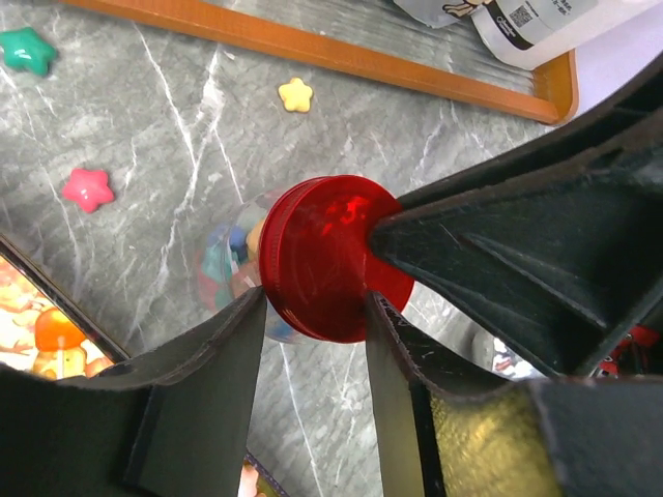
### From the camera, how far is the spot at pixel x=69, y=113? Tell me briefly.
The spot at pixel x=69, y=113 sits 22.3 cm from the camera.

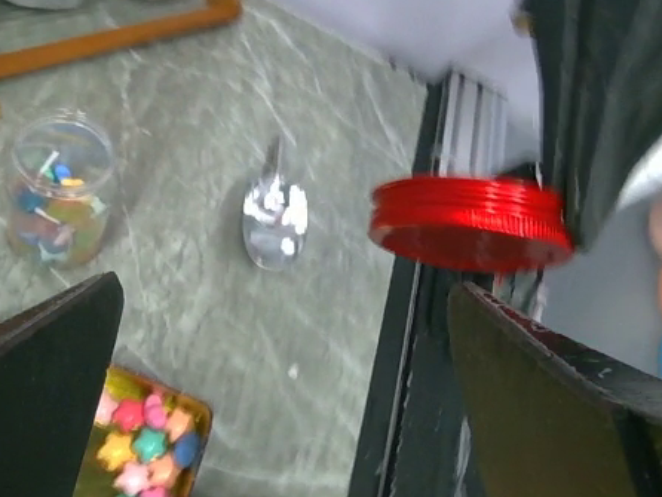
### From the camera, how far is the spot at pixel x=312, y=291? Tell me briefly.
The spot at pixel x=312, y=291 sits 55.0 cm from the camera.

